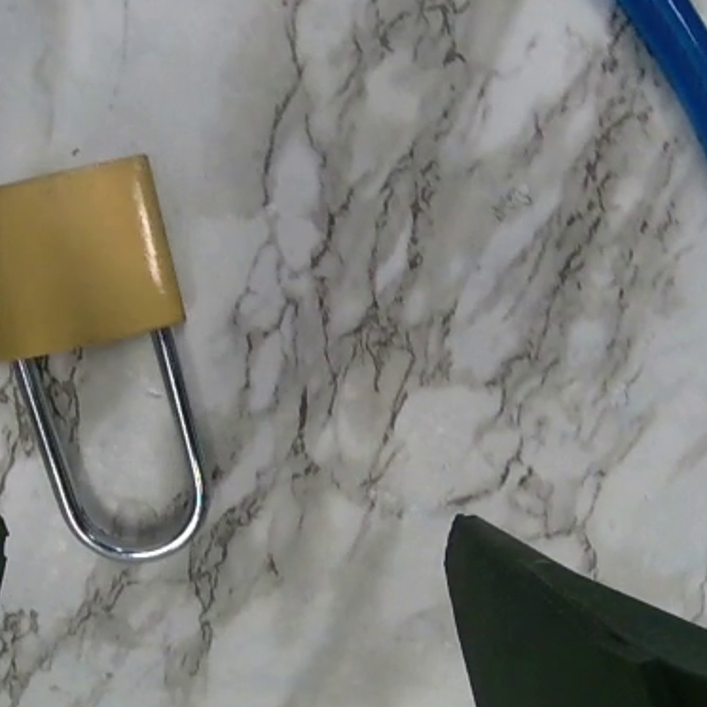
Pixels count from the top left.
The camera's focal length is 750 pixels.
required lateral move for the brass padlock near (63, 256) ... Left
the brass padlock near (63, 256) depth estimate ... 7.7 inches
